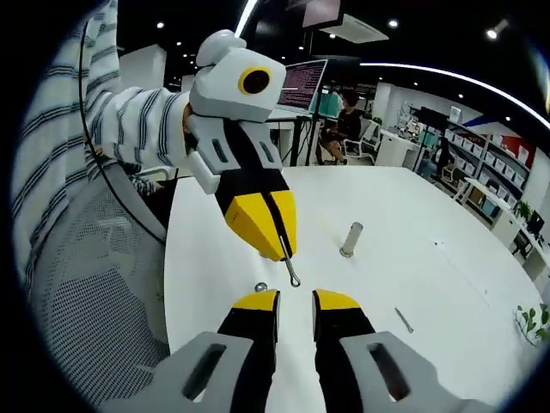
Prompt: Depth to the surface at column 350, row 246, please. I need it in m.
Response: ~0.297 m

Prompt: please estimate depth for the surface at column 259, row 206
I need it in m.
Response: ~0.115 m

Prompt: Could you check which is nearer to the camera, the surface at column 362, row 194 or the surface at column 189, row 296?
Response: The surface at column 189, row 296

